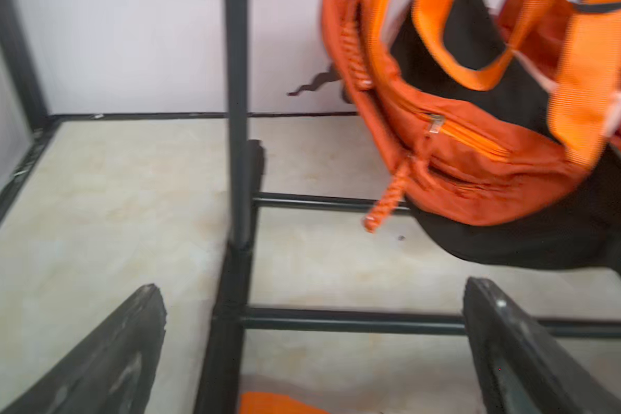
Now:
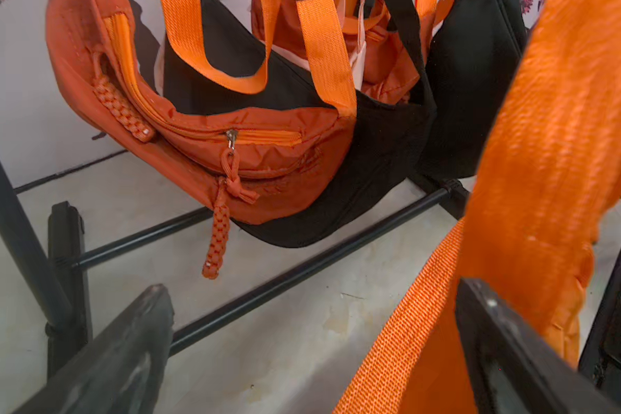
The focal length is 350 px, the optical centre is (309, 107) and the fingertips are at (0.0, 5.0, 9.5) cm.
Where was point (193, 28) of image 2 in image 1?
[442, 3]
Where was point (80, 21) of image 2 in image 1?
out of view
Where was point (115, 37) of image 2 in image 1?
out of view
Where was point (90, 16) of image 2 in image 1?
out of view
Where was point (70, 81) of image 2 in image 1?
[329, 15]
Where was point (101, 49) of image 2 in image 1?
out of view
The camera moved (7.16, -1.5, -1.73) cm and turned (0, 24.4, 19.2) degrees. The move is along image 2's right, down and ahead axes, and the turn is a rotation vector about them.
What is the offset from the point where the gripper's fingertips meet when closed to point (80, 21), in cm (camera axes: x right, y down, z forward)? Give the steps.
Match in image 1: out of view, so can't triangulate
Depth ≈ 26.2 cm
Right of the camera ≈ -17.1 cm
Down from the camera ≈ -6.1 cm
From the fingertips = (right, down, depth) − fingertips = (-17.1, -6.1, 26.2) − (0.0, 5.0, 9.5) = (-17.1, -11.1, 16.7) cm
Between the fingers? no
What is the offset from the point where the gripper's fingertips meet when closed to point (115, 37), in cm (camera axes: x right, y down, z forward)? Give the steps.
Match in image 1: out of view, so can't triangulate
Depth ≈ 25.2 cm
Right of the camera ≈ -14.0 cm
Down from the camera ≈ -4.7 cm
From the fingertips = (right, down, depth) − fingertips = (-14.0, -4.7, 25.2) − (0.0, 5.0, 9.5) = (-14.0, -9.7, 15.7) cm
Between the fingers? no
